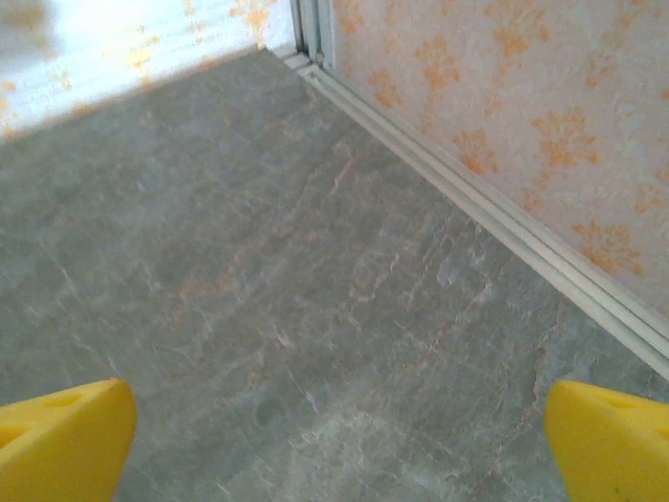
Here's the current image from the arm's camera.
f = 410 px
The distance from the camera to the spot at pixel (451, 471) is 20.9 cm.
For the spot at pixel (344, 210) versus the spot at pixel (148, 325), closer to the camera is the spot at pixel (148, 325).
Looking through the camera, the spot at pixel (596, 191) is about 30.4 cm away.
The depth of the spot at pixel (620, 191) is 28.8 cm.
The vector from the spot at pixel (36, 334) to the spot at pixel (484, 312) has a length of 29.3 cm.
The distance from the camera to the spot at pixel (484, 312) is 26.3 cm.
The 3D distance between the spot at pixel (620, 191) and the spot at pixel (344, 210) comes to 19.9 cm.
